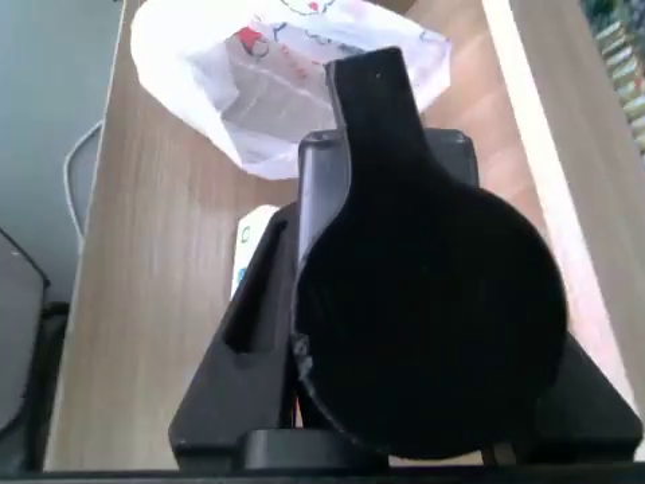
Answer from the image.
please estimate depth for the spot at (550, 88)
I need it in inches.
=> 16.3
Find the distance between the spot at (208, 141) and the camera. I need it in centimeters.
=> 50.4
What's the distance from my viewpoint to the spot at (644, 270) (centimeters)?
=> 38.6
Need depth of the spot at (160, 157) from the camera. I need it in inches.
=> 18.2
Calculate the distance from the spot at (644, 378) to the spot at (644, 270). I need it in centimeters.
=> 12.1
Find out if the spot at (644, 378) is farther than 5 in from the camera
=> Yes.
